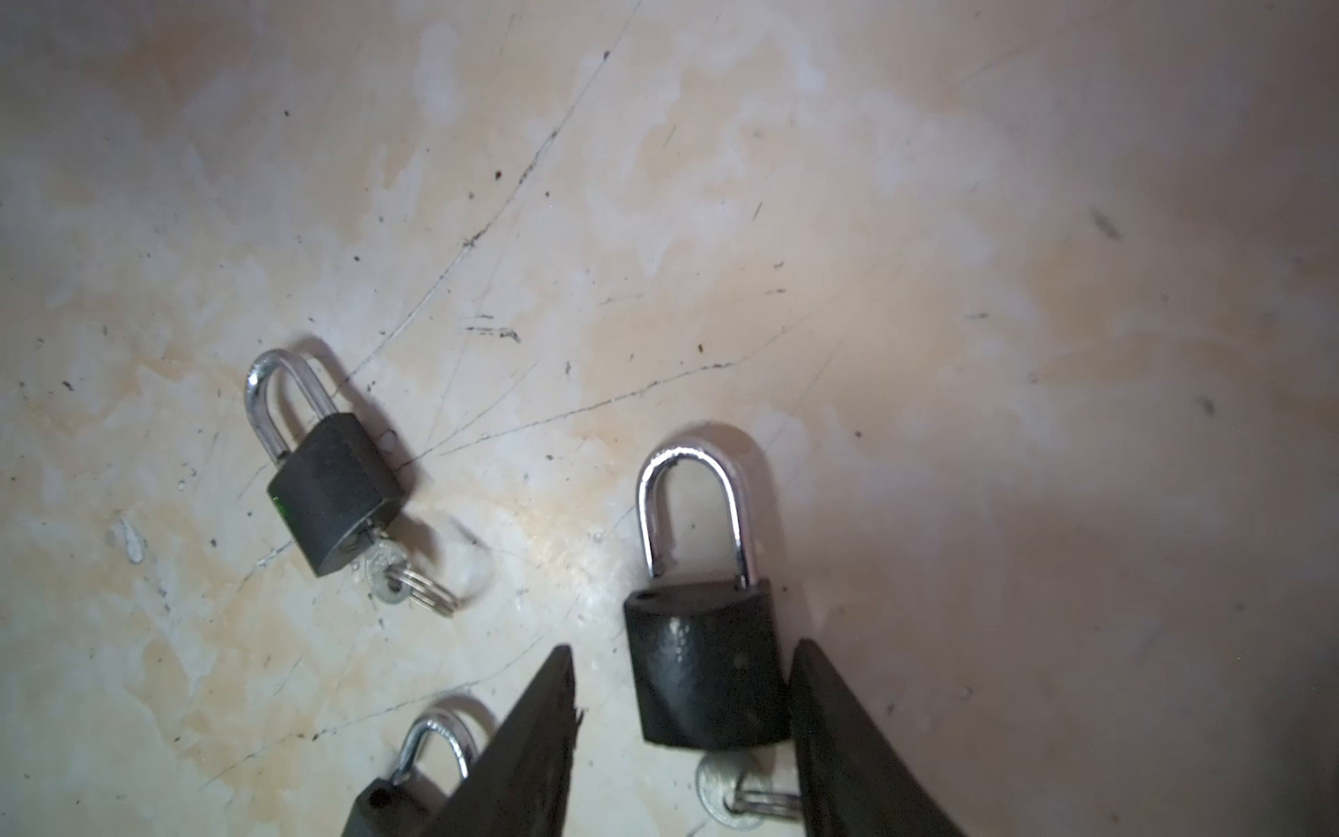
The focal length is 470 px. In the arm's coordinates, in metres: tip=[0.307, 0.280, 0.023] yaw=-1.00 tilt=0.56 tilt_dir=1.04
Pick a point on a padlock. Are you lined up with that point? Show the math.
Padlock: at (708, 681)
Going straight down, the gripper lands at: (673, 677)
Offset right in the image ≈ 0.008 m
Offset up in the image ≈ 0.001 m
Image right, in the arm's axes = (cos(yaw), sin(yaw)) = (cos(-1.00), sin(-1.00)) = (0.540, -0.841)
Image up, in the arm's axes = (-sin(yaw), cos(yaw)) = (0.841, 0.540)
Move = offset right × image right + offset up × image up = 0.008 × (0.540, -0.841) + 0.001 × (0.841, 0.540) = (0.005, -0.006) m
New position = tip + move = (0.307, 0.280) + (0.005, -0.006) = (0.312, 0.274) m
Distance to move = √(0.005² + (-0.006)²) = 0.008 m
Lined up (within 0.02 m)? 0.008 < 0.02, so yes
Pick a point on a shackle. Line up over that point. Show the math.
Shackle: at (276, 358)
Going straight down, the gripper lands at: (673, 677)
Offset right in the image ≈ -0.117 m
Offset up in the image ≈ 0.066 m
Image right, in the arm's axes = (cos(yaw), sin(yaw)) = (cos(-1.00), sin(-1.00)) = (0.540, -0.841)
Image up, in the arm's axes = (-sin(yaw), cos(yaw)) = (0.841, 0.540)
Move = offset right × image right + offset up × image up = -0.117 × (0.540, -0.841) + 0.066 × (0.841, 0.540) = (-0.008, 0.134) m
New position = tip + move = (0.307, 0.280) + (-0.008, 0.134) = (0.299, 0.414) m
Distance to move = √((-0.008)² + 0.134²) = 0.134 m
Lined up to begin with (within 0.02 m)? 0.134 ≥ 0.02, so no
